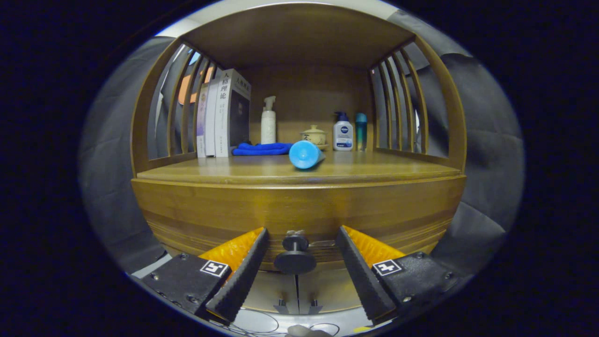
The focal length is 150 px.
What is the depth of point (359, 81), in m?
0.42
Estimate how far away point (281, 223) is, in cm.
13.4
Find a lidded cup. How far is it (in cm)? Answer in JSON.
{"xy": [314, 135], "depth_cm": 39.2}
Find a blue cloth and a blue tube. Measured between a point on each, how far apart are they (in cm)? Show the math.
Blue cloth: at (262, 149), depth ~ 33.3 cm
Blue tube: at (304, 154), depth ~ 15.8 cm
Difference across the image ~ 10.3 cm
Depth difference = 33.3 - 15.8 = 17.5 cm
Straight-line distance = sqrt(difference across the image**2 + depth difference**2) = sqrt(10.3**2 + 17.5**2) = 20.3 cm
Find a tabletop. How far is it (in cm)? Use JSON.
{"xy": [374, 171], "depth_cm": 15.0}
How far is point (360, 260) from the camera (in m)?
0.08
